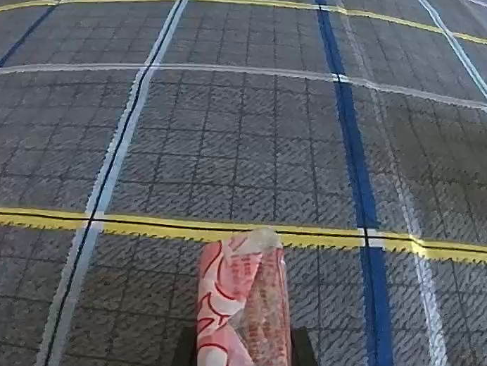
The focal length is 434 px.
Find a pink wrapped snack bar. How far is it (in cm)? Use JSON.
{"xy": [244, 303], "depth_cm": 10.6}
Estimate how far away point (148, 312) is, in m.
0.136
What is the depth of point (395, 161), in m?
0.188
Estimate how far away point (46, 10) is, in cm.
28.4
